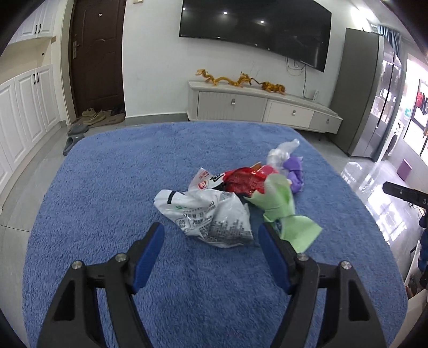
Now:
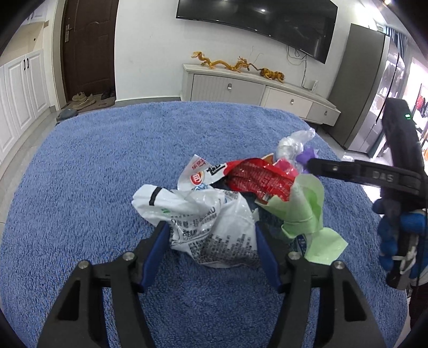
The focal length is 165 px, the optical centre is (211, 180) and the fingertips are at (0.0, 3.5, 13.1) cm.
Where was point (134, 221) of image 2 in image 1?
[155, 213]
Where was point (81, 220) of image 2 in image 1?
[113, 214]
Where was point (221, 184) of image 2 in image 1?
[219, 187]
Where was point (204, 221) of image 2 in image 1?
[207, 211]
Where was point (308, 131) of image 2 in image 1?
[292, 142]
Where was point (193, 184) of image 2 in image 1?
[199, 187]
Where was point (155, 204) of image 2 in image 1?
[172, 202]
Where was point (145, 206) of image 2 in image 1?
[164, 205]
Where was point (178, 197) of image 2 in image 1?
[188, 196]
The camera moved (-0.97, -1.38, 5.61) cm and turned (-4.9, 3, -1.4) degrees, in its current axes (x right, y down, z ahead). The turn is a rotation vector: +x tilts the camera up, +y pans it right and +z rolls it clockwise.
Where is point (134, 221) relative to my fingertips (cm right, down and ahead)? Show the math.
In image 1: (155, 213)
Lens distortion: too large to triangulate
Estimated depth ~ 12.9 cm
Right of the camera ~ -6.7 cm
Down from the camera ~ 3.6 cm
Offset = (right, down, depth) - fingertips = (-6.7, 3.6, 12.9) - (0.0, 3.5, 13.1) = (-6.7, 0.1, -0.2) cm
Between the fingers? no
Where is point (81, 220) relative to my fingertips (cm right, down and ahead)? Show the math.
In image 1: (113, 214)
Lens distortion: too large to triangulate
Estimated depth ~ 11.6 cm
Right of the camera ~ -12.4 cm
Down from the camera ~ 3.9 cm
Offset = (right, down, depth) - fingertips = (-12.4, 3.9, 11.6) - (0.0, 3.5, 13.1) = (-12.4, 0.4, -1.5) cm
Between the fingers? no
